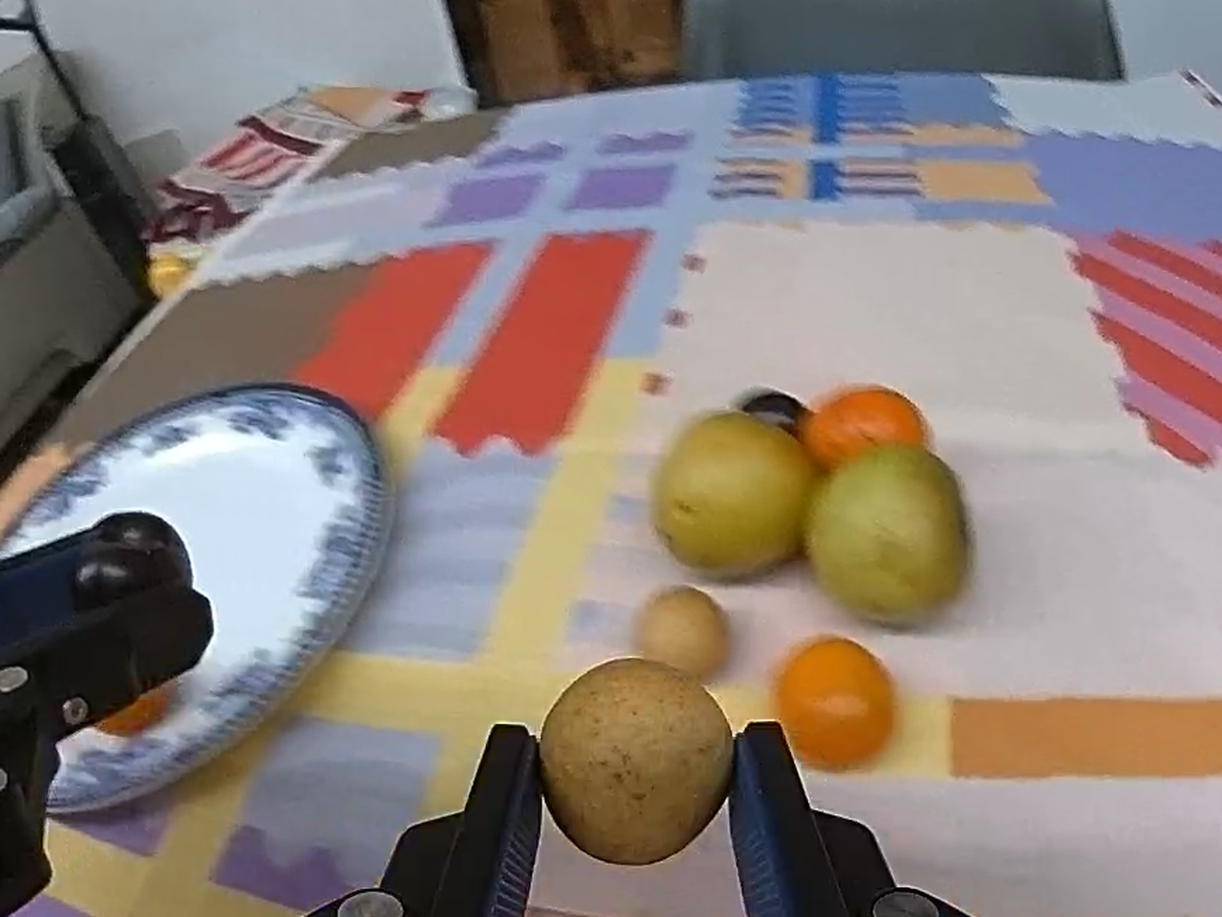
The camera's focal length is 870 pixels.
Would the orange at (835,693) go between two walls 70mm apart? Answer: yes
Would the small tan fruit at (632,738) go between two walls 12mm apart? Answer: no
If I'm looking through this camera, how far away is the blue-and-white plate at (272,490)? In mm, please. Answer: It's 333mm away.
